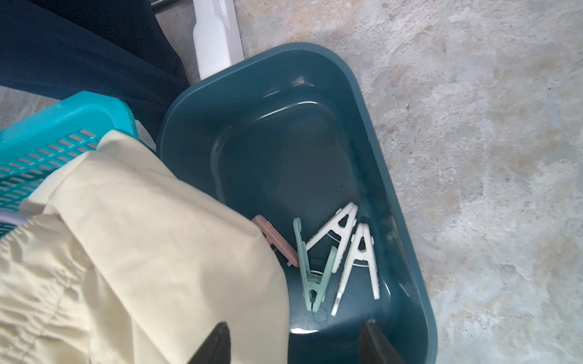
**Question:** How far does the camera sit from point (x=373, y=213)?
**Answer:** Seen from the camera, point (x=373, y=213) lies at a depth of 21.8 cm.

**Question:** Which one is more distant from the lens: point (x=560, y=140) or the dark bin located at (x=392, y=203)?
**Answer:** Checking point (x=560, y=140) against the dark bin located at (x=392, y=203), the farther from the camera turns out to be point (x=560, y=140).

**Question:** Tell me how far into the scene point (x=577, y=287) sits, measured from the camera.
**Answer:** The range from the camera to point (x=577, y=287) is 19.0 cm.

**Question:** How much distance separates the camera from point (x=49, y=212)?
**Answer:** The depth of point (x=49, y=212) is 13.5 cm.

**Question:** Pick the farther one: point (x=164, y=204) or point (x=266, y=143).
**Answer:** Of point (x=164, y=204) and point (x=266, y=143), the one sitting further away is point (x=266, y=143).

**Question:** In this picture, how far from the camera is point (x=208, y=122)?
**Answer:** From the look of it, point (x=208, y=122) is 24.4 cm from the camera.

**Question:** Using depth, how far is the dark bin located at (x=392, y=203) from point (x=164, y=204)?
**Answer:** The vector from the dark bin located at (x=392, y=203) to point (x=164, y=204) has a length of 13.5 cm.

